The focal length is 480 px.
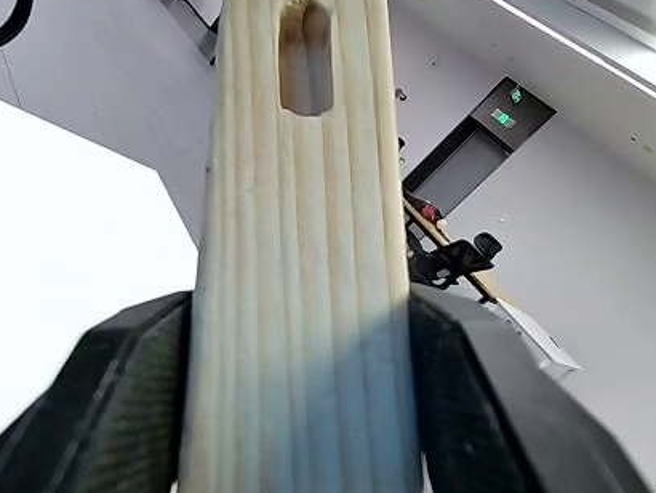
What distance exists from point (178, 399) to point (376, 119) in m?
0.066

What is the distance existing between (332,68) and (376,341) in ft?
0.196

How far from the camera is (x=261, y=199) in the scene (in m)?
0.093

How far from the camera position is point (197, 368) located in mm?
81

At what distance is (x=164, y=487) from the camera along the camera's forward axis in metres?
0.075

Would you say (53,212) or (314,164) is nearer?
(314,164)

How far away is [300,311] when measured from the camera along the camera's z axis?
85mm

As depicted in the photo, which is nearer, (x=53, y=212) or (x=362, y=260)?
(x=362, y=260)

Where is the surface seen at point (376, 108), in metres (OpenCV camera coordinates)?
(0.010, -0.029, 0.102)

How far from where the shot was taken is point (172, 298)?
3.43 inches

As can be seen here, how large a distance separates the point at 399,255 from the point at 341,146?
25mm

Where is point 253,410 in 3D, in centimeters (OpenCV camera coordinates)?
(-1.2, 2.7, 7.9)

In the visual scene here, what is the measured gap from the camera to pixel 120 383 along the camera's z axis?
63 millimetres

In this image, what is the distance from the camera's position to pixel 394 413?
7.9cm

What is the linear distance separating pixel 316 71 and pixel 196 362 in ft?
0.228

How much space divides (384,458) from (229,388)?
27mm

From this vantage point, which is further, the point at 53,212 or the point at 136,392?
the point at 53,212

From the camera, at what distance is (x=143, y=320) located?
7.4 centimetres

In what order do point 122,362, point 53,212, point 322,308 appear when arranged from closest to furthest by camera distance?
point 122,362
point 322,308
point 53,212

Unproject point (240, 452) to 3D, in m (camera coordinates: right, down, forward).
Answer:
(-0.014, 0.033, 0.076)

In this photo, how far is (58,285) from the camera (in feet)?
1.638

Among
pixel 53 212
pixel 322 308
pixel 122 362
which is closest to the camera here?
pixel 122 362
